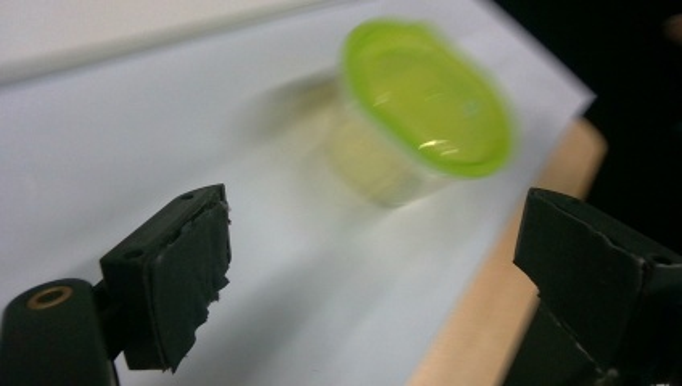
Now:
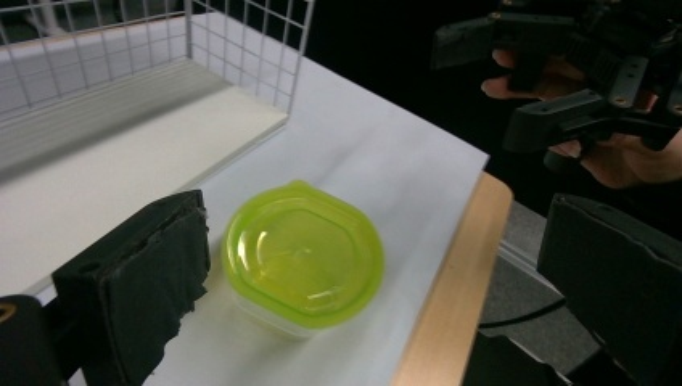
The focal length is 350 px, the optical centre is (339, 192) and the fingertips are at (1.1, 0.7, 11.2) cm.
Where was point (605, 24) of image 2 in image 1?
out of view
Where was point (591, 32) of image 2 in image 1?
out of view
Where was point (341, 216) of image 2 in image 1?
[469, 82]
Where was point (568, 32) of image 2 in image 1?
out of view
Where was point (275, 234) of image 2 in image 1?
[399, 70]
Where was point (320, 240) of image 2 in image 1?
[444, 96]
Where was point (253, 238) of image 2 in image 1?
[377, 63]
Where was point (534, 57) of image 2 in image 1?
out of view
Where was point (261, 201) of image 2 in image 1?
[388, 29]
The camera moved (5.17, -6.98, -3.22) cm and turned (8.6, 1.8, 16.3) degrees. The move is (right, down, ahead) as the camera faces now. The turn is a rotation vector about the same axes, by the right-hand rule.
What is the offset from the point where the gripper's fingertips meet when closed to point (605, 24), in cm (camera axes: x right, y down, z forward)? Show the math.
Same point in image 1: out of view, so can't triangulate
Depth by eye: about 18.9 cm
Right of the camera: about 14.6 cm
Down from the camera: about -9.2 cm
From the fingertips = (right, down, depth) - fingertips = (14.6, -9.2, 18.9) - (1.1, 0.7, 11.2) = (13.5, -9.9, 7.7) cm
Between the fingers? no
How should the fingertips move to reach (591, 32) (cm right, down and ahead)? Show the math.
Same point in image 1: out of view, so can't triangulate
Depth by eye: about 19.5 cm
Right of the camera: about 14.2 cm
Down from the camera: about -9.0 cm
From the fingertips = (right, down, depth) - fingertips = (14.2, -9.0, 19.5) - (1.1, 0.7, 11.2) = (13.1, -9.7, 8.3) cm
Between the fingers? no
